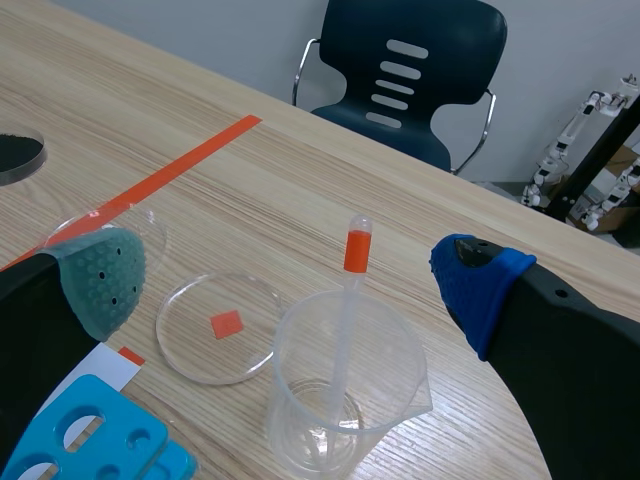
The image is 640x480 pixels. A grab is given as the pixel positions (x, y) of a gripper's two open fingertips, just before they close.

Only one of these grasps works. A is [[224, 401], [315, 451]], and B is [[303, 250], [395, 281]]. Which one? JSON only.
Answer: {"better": "B", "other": "finger_hits_object"}

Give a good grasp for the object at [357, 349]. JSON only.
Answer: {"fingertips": [[331, 282], [375, 273]]}

